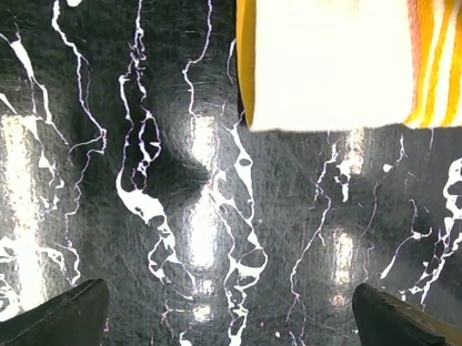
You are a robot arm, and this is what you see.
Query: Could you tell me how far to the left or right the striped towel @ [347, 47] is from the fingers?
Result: Estimate: 59mm to the right.
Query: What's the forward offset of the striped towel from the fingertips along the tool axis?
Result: 139mm forward.
